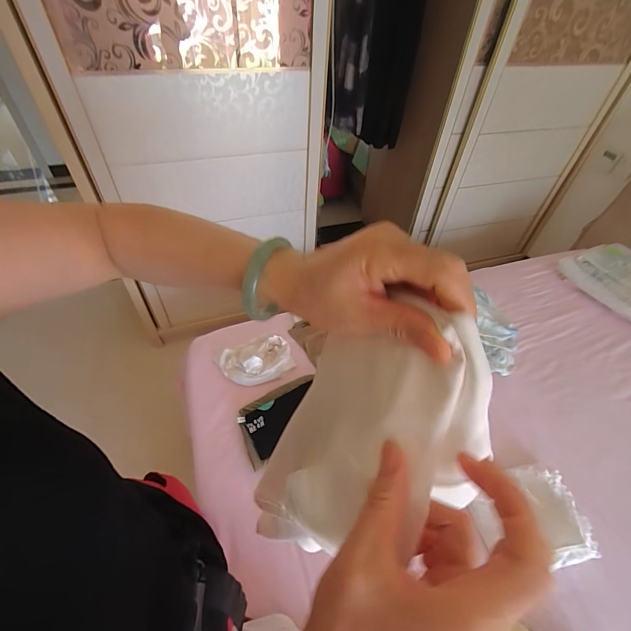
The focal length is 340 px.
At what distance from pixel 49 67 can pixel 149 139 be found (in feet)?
0.891

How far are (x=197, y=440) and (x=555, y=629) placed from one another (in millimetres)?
897

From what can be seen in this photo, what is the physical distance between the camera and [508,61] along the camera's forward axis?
1304 mm

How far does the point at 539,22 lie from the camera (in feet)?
4.009

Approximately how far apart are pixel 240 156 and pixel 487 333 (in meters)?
1.087

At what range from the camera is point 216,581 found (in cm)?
33.9

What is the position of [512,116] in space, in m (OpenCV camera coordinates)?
(0.862, -0.870, 1.468)

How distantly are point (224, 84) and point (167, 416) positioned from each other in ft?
4.785

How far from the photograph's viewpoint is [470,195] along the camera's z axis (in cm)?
169.3

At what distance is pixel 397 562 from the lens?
0.504ft

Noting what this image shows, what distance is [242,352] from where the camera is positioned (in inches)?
42.65

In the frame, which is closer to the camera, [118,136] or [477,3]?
[118,136]

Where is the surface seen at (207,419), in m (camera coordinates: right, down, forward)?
(-0.307, 0.295, 0.952)

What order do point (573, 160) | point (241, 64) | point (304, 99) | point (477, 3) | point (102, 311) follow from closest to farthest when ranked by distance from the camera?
point (241, 64) → point (304, 99) → point (477, 3) → point (102, 311) → point (573, 160)

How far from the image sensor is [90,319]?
5.089 feet

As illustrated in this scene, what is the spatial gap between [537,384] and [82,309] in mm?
1864

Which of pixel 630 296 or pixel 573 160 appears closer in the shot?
pixel 630 296

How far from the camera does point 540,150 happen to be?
5.298ft

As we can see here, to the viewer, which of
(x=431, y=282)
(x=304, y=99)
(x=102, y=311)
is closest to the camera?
(x=431, y=282)

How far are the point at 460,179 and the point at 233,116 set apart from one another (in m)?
1.107

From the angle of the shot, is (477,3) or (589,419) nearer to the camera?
(589,419)

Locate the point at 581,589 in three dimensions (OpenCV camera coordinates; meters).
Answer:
(0.585, 0.603, 0.739)

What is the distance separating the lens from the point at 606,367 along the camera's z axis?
1158mm
